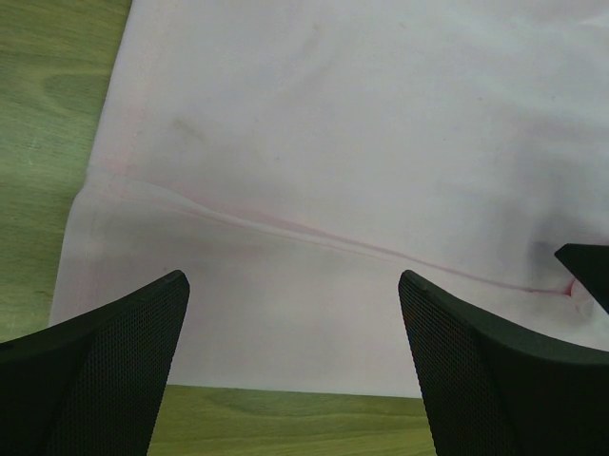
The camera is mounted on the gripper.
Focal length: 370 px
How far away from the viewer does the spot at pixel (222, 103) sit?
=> 19.2 cm
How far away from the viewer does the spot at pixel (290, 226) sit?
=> 21.5 cm
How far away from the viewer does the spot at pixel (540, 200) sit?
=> 30.0 cm
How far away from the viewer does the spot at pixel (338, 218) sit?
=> 22.6 cm
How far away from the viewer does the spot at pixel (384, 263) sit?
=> 24.4 cm
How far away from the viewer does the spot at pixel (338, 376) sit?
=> 23.9 cm
